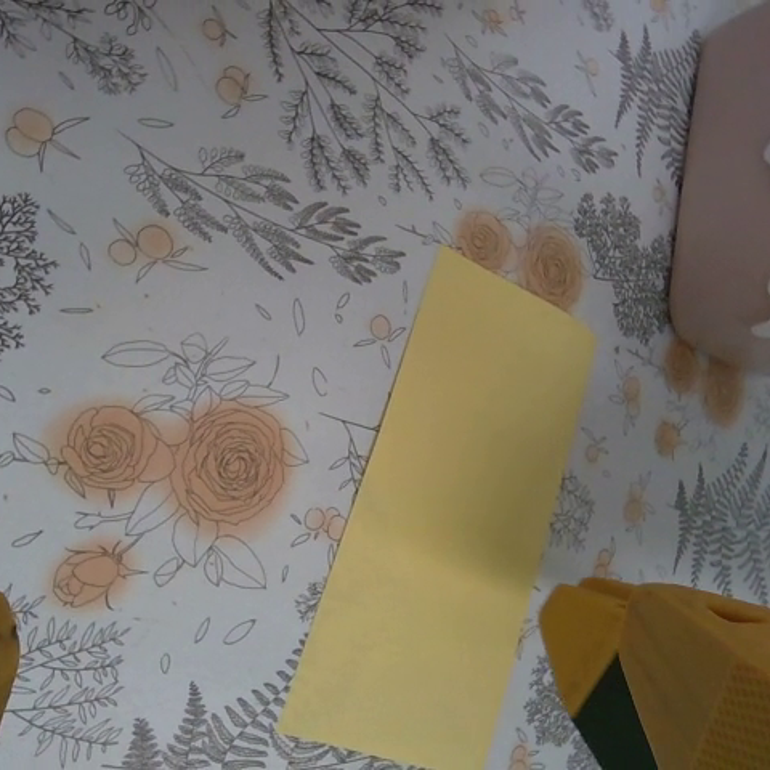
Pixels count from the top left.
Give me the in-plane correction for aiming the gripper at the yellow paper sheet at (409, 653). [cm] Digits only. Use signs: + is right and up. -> [+3.9, -13.1]
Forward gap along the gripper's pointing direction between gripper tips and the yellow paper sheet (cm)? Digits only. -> 11.1
